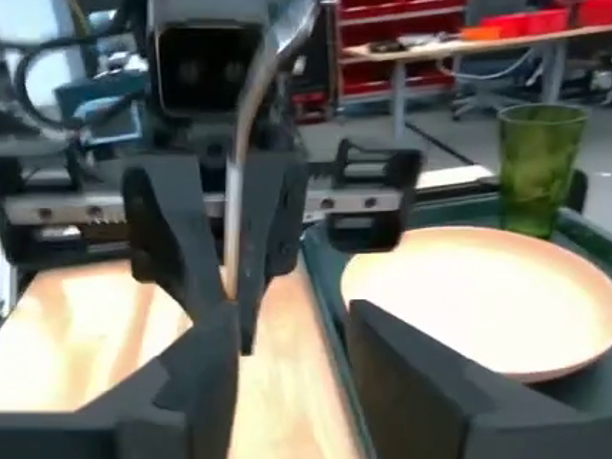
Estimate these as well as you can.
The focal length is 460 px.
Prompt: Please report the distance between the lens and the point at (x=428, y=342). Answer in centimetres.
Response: 8.2

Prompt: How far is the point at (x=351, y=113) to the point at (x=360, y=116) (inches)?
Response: 3.5

